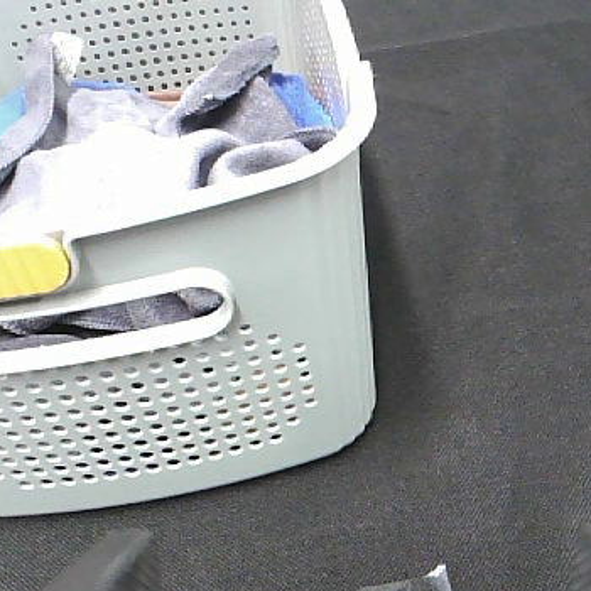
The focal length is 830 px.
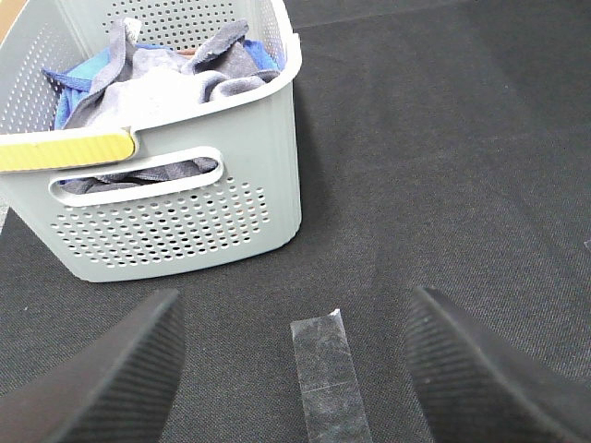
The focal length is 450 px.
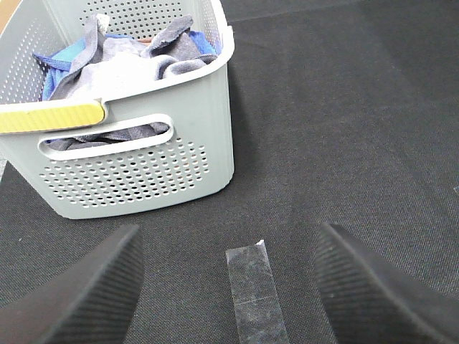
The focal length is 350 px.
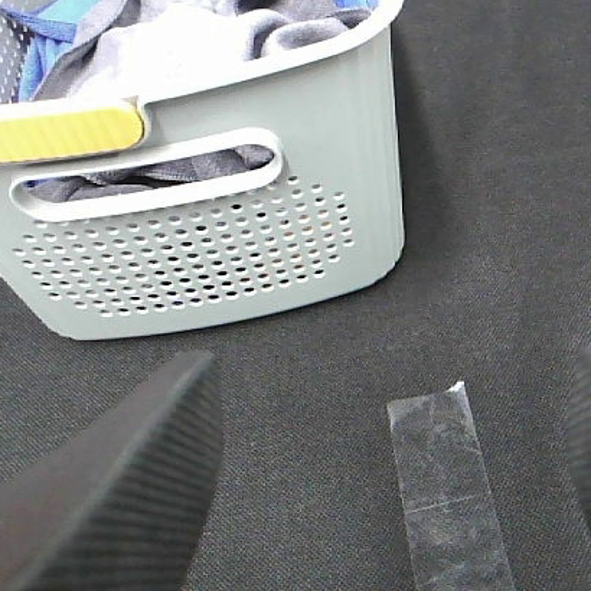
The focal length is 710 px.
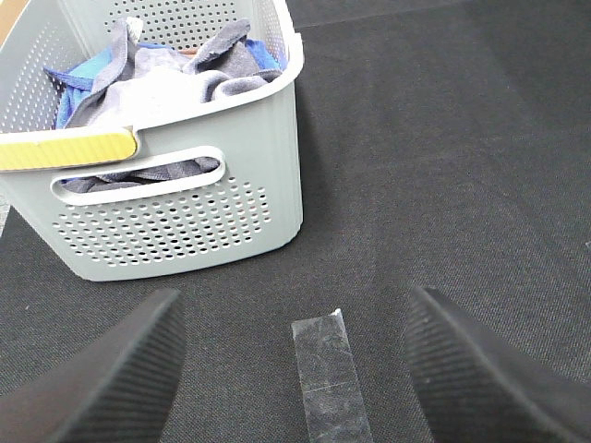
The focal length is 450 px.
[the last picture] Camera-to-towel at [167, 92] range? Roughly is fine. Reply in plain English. Roughly 42 centimeters.
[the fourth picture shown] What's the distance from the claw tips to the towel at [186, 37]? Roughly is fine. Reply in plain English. Around 36 centimeters to the towel at [186, 37].
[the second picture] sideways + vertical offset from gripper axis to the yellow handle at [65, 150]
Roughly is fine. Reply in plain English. Shift 14 centimeters to the left and 0 centimeters up.
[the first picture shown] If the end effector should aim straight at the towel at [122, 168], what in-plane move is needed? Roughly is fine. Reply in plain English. Roughly 12 centimeters to the left and 2 centimeters up.
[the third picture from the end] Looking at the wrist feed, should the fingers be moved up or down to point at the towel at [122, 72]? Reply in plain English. Should be up.
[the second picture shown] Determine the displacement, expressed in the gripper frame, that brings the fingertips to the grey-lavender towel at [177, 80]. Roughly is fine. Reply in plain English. 11 centimeters to the left, 3 centimeters up and 35 centimeters forward.
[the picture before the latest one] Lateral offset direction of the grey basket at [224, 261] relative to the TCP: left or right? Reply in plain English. From what I can see, left.
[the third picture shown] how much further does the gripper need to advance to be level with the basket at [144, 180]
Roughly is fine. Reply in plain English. The basket at [144, 180]: 24 centimeters.
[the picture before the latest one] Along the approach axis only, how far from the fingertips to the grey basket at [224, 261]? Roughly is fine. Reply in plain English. Around 24 centimeters forward.
